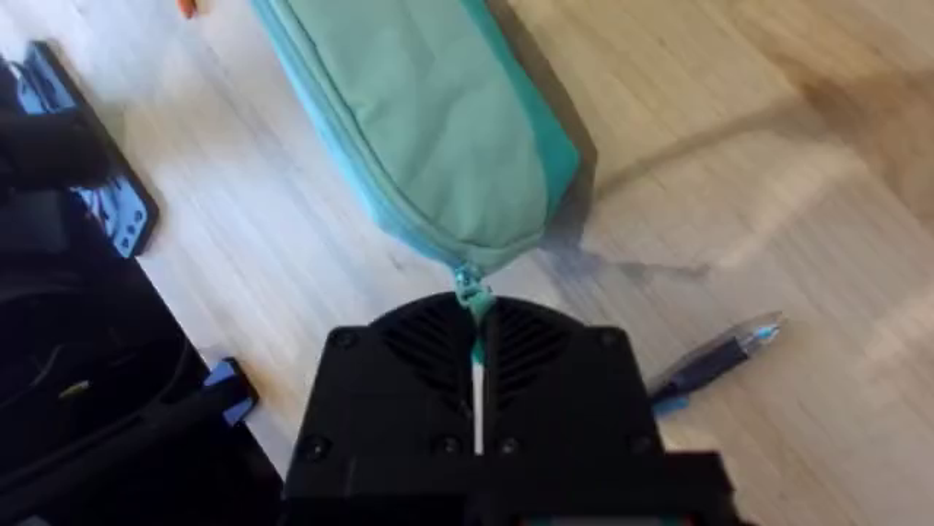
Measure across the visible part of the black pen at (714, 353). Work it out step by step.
Physical span ≈ 1.6 cm
Edge pixels: (707, 342), (726, 373)
Apparent span = √((726 − 707)² + (373 − 342)²) = 36 px
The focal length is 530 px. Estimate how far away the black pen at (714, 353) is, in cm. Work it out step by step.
Depth = focal length × physical span / apparent span = 530 × 1.6 / 36 = 23.6 cm
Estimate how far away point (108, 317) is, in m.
1.29
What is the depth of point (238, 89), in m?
0.36
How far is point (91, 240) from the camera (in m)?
1.32
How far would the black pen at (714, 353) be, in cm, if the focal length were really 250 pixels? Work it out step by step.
Depth = focal length × physical span / apparent span = 250 × 1.6 / 36 = 11.1 cm
